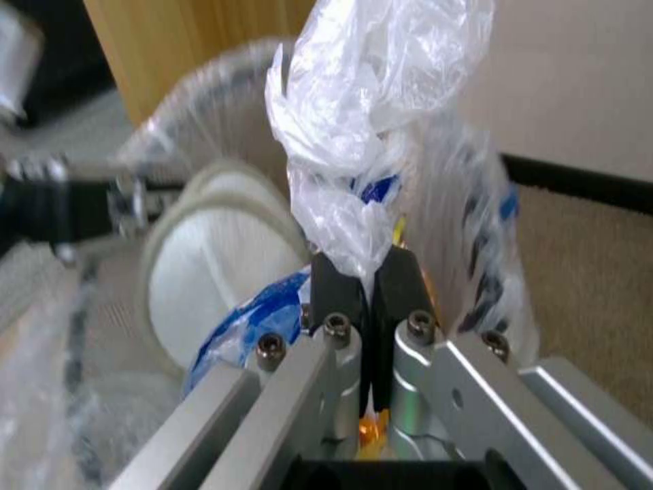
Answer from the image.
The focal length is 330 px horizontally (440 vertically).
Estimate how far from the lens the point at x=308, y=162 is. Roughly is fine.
12cm.

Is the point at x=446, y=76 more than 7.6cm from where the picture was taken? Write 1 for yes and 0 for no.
1

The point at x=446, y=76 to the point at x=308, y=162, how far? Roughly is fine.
6cm.

